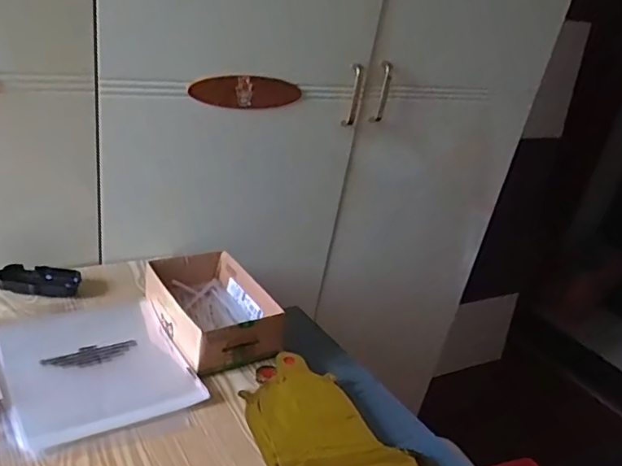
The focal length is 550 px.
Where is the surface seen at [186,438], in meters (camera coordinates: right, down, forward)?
(-0.136, 0.226, 0.578)

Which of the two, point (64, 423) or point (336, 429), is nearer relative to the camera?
point (64, 423)

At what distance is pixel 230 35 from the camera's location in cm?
97.0

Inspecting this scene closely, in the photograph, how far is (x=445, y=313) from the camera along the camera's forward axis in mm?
1665

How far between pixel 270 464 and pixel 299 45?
2.303 ft

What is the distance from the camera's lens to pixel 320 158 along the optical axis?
3.565 feet

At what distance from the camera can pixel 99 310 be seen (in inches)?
30.21

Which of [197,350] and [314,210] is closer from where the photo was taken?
[197,350]

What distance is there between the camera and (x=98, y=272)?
850 mm

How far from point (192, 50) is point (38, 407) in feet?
2.150

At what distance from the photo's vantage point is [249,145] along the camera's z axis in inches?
42.05

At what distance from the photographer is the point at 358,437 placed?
62.9cm

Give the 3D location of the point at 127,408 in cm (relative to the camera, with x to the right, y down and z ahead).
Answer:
(-20.9, 20.0, 59.7)

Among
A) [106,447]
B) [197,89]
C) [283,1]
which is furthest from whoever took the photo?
[283,1]

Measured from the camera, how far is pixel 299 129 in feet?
3.475

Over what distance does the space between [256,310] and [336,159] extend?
0.423 metres

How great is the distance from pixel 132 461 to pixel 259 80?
0.621 meters

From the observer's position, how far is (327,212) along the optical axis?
113.3cm

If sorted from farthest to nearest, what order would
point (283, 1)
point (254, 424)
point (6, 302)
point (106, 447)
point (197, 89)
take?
1. point (283, 1)
2. point (197, 89)
3. point (6, 302)
4. point (254, 424)
5. point (106, 447)

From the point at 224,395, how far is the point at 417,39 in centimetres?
112.1

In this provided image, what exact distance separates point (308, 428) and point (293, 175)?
57.9 centimetres

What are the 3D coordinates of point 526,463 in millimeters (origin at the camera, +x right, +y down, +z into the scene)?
(398, 433, 1033)

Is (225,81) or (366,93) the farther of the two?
(366,93)
